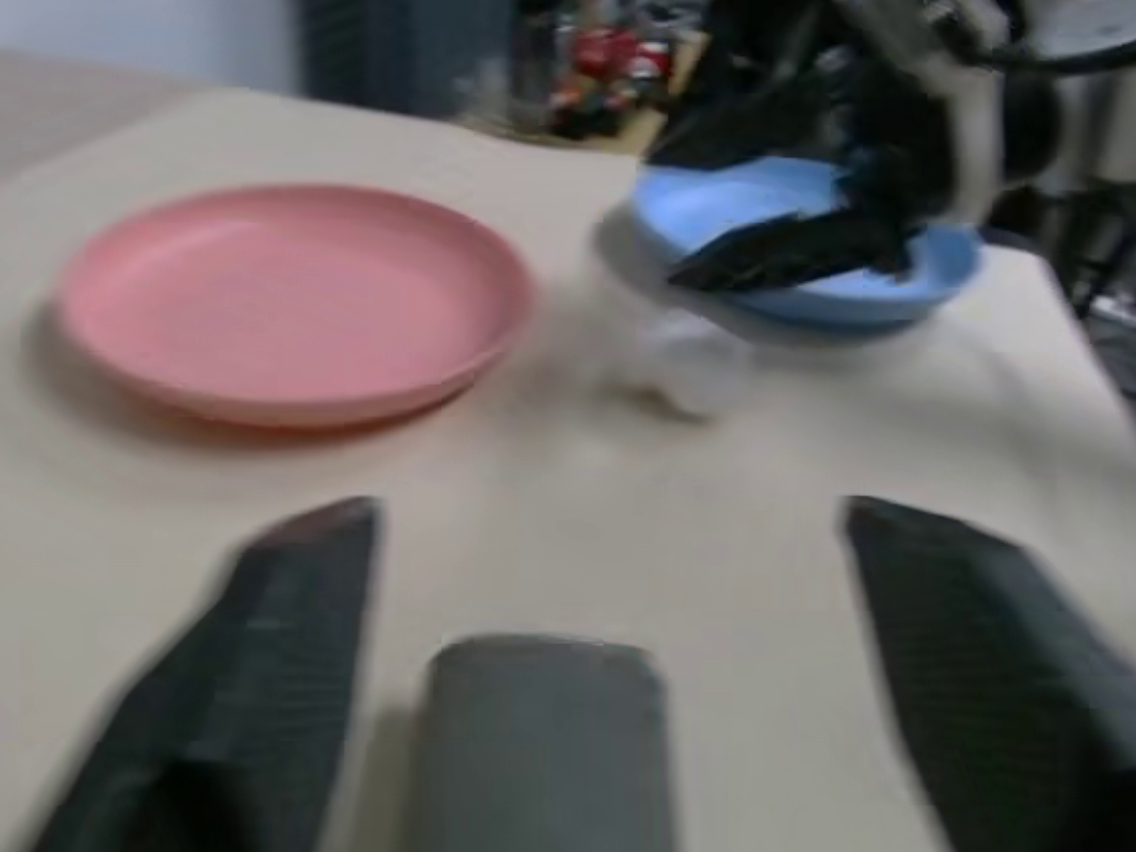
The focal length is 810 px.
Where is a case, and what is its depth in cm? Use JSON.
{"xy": [539, 774], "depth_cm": 17.8}
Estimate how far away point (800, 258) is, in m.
0.309
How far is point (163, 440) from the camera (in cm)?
29.7
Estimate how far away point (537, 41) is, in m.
1.150
